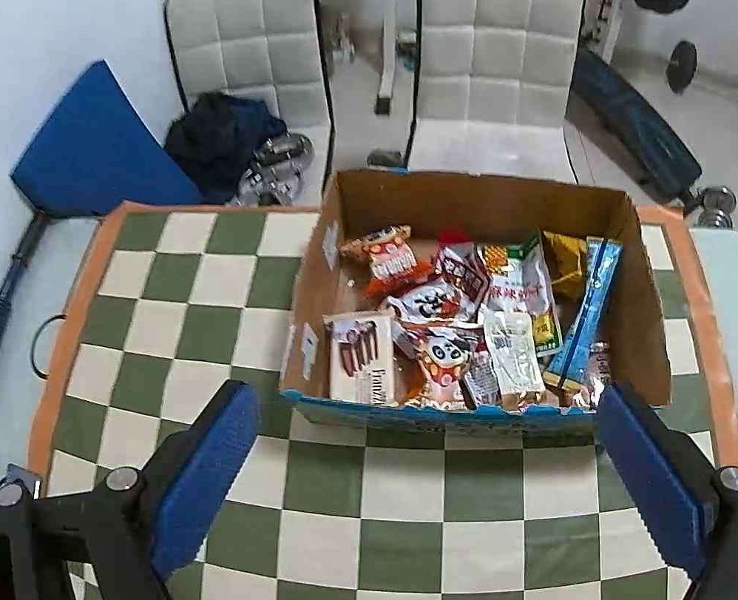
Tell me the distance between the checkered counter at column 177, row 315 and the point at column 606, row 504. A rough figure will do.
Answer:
51 cm
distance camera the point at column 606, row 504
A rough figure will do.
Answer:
37 cm
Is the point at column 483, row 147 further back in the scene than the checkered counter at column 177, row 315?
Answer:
yep
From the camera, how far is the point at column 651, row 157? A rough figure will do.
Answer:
135 cm
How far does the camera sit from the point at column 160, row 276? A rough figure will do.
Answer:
54 cm
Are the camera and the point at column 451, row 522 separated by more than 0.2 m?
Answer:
yep
